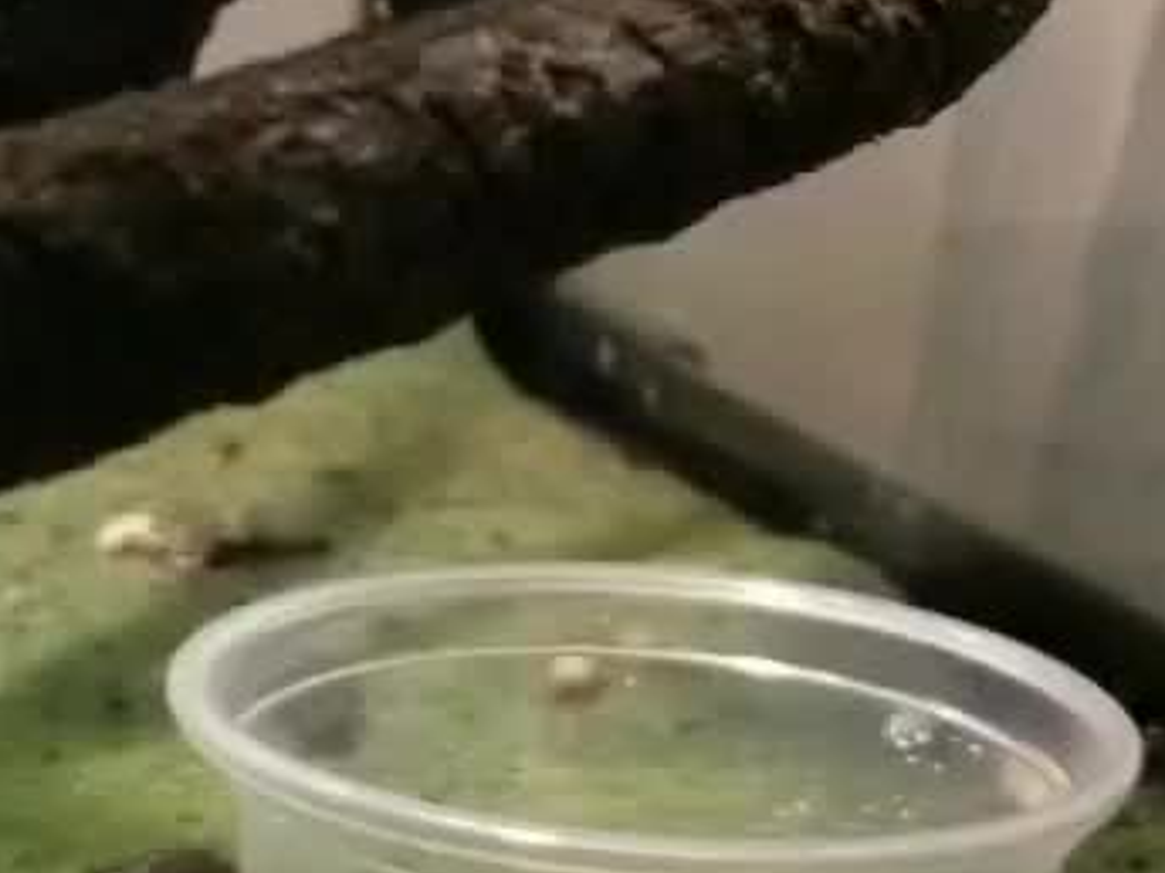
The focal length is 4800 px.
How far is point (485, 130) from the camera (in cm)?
22.5
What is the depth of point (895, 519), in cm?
45.3
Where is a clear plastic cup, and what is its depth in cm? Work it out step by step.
Pixel: (645, 817)
Opposite edges: (238, 796), (1092, 830)
Size in the image = sqrt((1092 - 238)^2 + (830 - 796)^2) = 855 px
Real size ≈ 6.2 cm
Distance = focal length * real size / size in the image = 4800 * 6.2 / 855 = 34.8 cm
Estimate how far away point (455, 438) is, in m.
0.493
